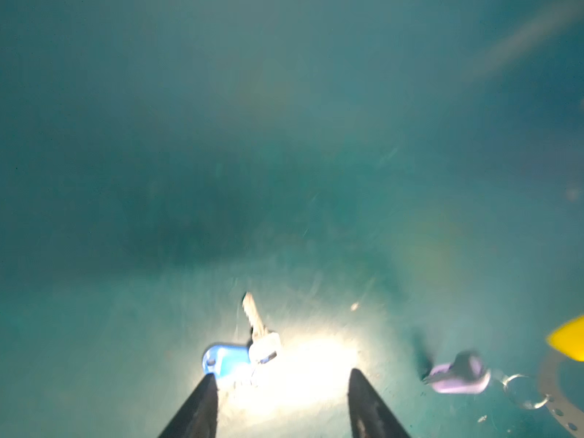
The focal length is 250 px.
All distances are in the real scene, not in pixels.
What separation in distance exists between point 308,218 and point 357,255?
5.2 centimetres

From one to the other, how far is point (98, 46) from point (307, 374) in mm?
255

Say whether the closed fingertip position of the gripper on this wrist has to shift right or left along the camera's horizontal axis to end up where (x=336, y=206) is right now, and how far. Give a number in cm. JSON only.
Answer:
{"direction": "right", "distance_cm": 3.9}

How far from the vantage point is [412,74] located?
0.228m

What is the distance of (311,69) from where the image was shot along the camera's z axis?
199 mm

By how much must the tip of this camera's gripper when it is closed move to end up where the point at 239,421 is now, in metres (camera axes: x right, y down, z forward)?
(-0.034, 0.082, 0.078)

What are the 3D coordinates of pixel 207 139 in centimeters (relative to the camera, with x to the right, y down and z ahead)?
(-5.9, -5.1, 17.2)

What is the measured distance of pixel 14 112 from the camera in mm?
140

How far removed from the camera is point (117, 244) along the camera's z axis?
0.151 m

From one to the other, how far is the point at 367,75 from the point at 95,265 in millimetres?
240

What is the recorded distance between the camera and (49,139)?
144 millimetres

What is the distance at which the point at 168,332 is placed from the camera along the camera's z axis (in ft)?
0.517

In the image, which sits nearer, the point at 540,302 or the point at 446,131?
the point at 446,131

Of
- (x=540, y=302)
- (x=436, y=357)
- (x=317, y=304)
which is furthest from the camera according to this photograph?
(x=540, y=302)

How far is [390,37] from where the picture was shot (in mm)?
223

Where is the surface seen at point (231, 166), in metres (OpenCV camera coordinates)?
(-0.044, -0.034, 0.176)

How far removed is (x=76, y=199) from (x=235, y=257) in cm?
10.3

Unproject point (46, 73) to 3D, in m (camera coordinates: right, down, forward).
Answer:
(-0.146, -0.081, 0.146)

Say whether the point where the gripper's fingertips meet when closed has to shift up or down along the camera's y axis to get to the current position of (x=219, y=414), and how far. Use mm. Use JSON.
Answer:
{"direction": "down", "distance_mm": 74}

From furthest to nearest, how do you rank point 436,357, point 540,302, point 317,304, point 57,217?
1. point 540,302
2. point 436,357
3. point 317,304
4. point 57,217

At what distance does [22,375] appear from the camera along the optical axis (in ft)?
0.433

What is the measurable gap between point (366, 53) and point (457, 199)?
147 mm

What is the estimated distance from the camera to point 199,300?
0.165 m

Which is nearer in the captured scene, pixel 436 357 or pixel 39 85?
pixel 39 85

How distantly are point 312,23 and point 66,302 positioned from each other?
24.9 centimetres

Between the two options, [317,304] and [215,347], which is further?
[317,304]

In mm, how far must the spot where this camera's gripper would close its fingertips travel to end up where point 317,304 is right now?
103
